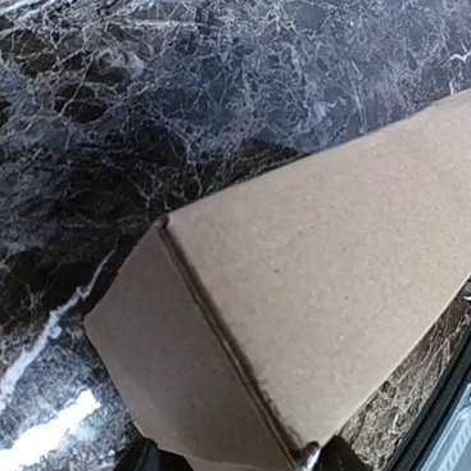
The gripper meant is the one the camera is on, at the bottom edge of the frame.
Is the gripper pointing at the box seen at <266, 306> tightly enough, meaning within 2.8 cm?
no
